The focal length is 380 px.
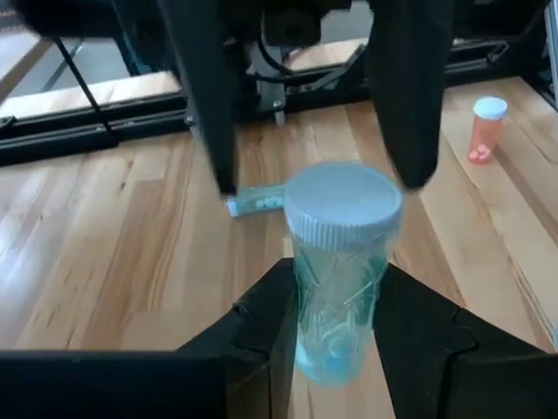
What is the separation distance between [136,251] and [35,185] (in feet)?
0.674

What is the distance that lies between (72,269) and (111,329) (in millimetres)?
90

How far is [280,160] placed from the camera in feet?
1.395

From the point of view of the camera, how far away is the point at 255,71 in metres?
0.469

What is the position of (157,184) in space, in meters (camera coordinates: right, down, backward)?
(-0.136, -0.028, -0.435)

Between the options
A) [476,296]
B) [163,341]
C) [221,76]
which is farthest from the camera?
[163,341]

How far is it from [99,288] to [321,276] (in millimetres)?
313

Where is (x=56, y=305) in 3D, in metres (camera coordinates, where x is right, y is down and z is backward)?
(-0.194, 0.084, -0.341)

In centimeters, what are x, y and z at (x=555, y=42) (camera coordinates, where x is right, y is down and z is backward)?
(30.1, -18.2, -38.7)

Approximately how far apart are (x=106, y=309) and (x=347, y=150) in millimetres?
280

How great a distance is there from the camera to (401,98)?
10.0 centimetres

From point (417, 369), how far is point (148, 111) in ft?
1.709

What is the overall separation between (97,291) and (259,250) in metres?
0.148

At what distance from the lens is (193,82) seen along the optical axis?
0.320 feet

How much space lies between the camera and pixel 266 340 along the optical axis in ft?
0.203

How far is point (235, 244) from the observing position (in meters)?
0.350

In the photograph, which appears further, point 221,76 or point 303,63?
point 303,63

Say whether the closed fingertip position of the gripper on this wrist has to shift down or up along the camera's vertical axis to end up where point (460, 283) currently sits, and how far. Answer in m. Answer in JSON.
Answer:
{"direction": "down", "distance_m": 0.037}

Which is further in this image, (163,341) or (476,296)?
(163,341)

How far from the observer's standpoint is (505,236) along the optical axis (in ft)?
0.983

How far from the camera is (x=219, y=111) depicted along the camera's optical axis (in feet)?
0.328

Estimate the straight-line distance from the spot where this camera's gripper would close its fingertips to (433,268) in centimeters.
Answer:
21.5

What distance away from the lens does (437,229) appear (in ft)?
1.042

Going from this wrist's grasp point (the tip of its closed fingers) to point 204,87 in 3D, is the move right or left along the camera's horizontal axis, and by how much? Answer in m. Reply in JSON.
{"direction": "left", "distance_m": 0.037}

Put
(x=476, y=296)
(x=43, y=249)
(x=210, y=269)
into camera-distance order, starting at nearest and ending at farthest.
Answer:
(x=476, y=296) → (x=210, y=269) → (x=43, y=249)

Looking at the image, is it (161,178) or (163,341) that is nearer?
(163,341)

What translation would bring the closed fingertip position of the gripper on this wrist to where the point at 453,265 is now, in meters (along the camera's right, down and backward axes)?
(0.122, 0.025, -0.182)
